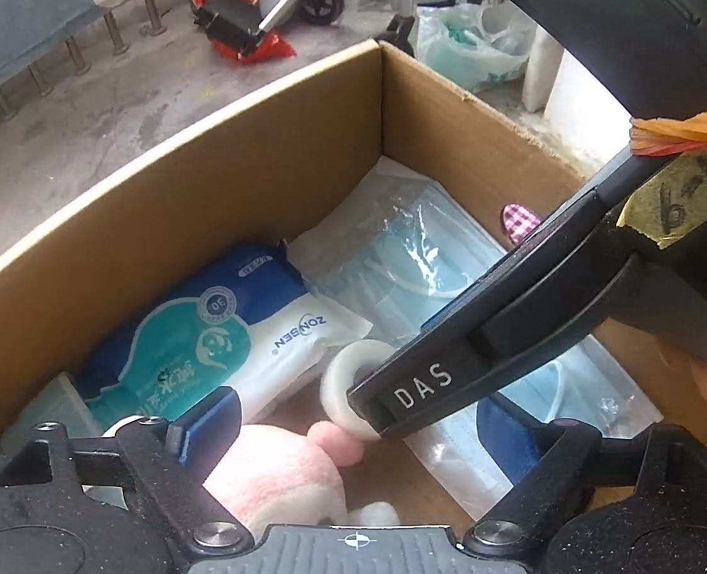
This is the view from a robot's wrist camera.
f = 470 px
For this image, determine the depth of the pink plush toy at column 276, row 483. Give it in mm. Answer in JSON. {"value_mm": 150}
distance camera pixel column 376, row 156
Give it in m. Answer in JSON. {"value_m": 0.284}
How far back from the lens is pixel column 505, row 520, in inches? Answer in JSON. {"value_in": 2.5}
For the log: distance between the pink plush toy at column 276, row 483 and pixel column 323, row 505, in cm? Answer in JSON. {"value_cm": 2.1}
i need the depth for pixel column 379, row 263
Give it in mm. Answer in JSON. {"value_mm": 265}
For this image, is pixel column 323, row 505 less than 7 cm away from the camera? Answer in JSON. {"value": false}
